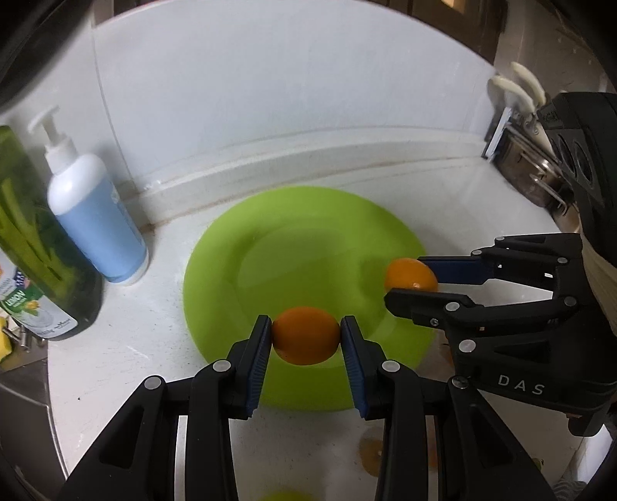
the orange @ (304, 335) further than 6 centimetres from cam
Yes.
What's the distance to the bright green plate @ (270, 266) from the camera position?
21.1 centimetres.
If you measured from the camera, would the spot at (263, 310) or the spot at (315, 335) be closer?
The spot at (315, 335).
Determine whether the spot at (258, 373) is positioned at a distance of less than 10 centimetres from the camera.
Yes.
Quick one: the spot at (275, 260) or the spot at (359, 396), which is farther out from the camera?
The spot at (275, 260).
Depth reading at the spot at (329, 268)?
21.4 centimetres.
From the orange @ (304, 335), how far is the bright green plate @ (270, 266)?
11.3 centimetres.
From the spot at (263, 310), how far is the spot at (258, 373)?
10.3 centimetres.
